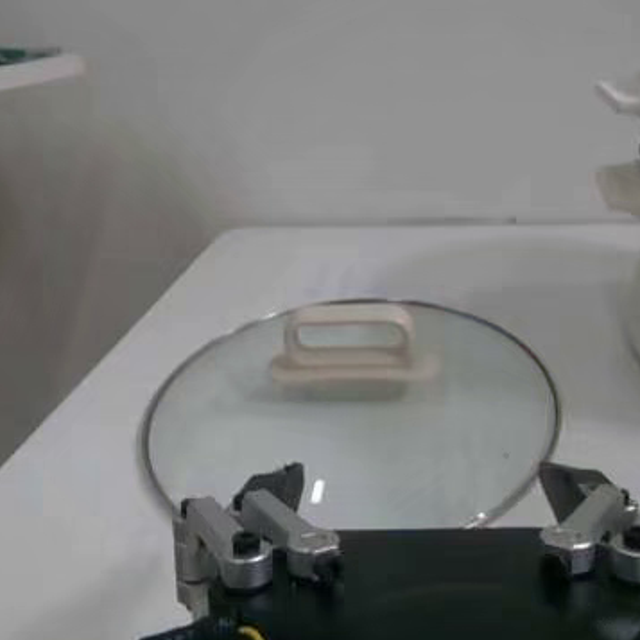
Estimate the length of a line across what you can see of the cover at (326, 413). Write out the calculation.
Real size ~ 28.9 cm
Endpoints: (144, 413), (562, 413)
Apparent size = 562 - 144 = 418 px
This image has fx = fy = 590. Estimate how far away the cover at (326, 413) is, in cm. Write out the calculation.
Depth = focal length * real size / apparent size = 590 * 28.9 / 418 = 40.8 cm
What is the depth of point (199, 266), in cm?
65.0
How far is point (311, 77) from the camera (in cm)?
66.3
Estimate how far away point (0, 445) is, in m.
0.99
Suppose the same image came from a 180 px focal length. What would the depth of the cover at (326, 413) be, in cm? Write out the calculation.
Depth = focal length * real size / apparent size = 180 * 28.9 / 418 = 12.4 cm
